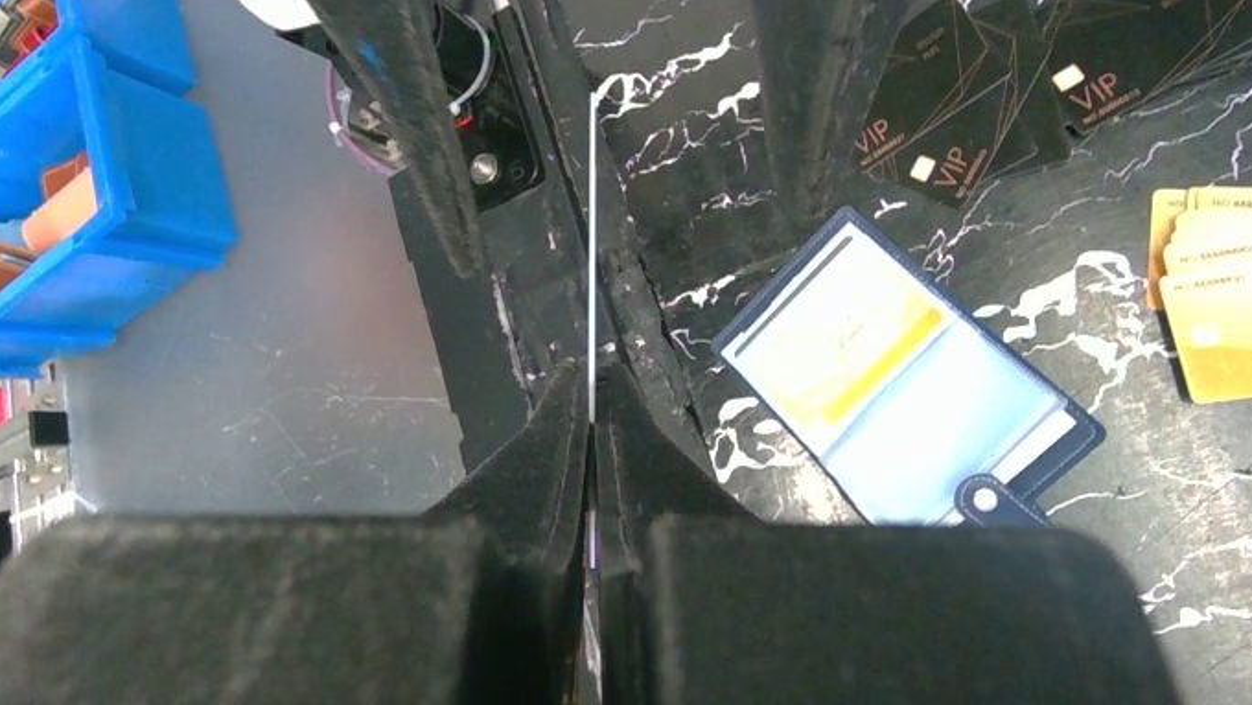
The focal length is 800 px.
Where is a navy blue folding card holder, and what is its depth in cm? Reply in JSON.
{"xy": [941, 429], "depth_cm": 35.7}
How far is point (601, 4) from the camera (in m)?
0.50
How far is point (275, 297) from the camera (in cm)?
58.4
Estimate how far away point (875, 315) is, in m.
0.39
